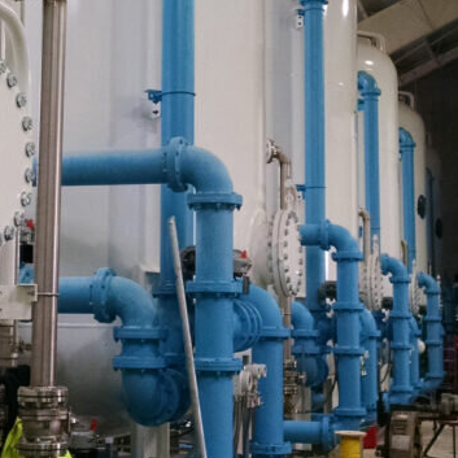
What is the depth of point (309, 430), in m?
7.238
